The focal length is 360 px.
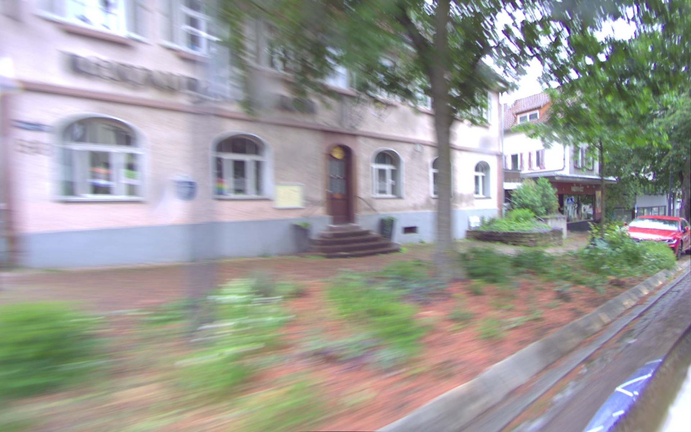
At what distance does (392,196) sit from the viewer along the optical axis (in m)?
13.4

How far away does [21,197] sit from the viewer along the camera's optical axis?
266 inches

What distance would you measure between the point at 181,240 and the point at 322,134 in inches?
201

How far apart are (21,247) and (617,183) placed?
3767cm

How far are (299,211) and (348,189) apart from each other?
2209 millimetres

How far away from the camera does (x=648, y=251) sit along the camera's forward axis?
938 centimetres

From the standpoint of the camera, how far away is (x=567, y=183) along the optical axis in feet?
74.8

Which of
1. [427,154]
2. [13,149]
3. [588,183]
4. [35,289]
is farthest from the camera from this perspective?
[588,183]

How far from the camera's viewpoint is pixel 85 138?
300 inches

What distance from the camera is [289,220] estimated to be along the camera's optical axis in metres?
10.3

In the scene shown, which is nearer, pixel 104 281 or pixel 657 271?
pixel 104 281

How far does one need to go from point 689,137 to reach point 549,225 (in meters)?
8.83

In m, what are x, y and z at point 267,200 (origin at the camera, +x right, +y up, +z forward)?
(-2.04, 0.31, 9.93)

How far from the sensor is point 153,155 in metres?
8.12

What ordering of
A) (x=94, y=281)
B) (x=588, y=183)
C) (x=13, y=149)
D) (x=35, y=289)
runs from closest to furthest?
(x=35, y=289) → (x=94, y=281) → (x=13, y=149) → (x=588, y=183)

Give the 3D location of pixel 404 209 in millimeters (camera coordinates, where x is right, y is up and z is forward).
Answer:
(2396, 89, 13392)

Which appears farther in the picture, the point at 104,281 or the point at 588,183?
the point at 588,183

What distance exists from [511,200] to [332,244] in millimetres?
14058

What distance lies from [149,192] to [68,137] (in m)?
1.82

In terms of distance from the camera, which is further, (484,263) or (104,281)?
(104,281)

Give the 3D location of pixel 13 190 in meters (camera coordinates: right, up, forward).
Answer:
(-6.12, 0.38, 6.67)

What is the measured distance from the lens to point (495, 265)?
566cm

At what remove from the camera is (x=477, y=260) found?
5824mm
